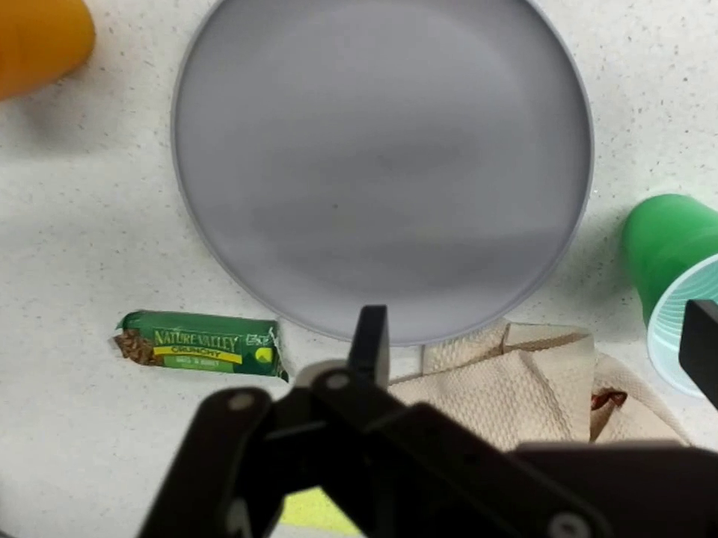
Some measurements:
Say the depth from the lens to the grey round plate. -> 35.5 cm
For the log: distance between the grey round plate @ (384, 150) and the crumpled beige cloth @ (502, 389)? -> 19.5 cm
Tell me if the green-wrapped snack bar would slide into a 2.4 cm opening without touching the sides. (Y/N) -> N
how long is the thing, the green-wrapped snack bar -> 12.4 cm
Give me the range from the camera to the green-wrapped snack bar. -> 40.9 cm
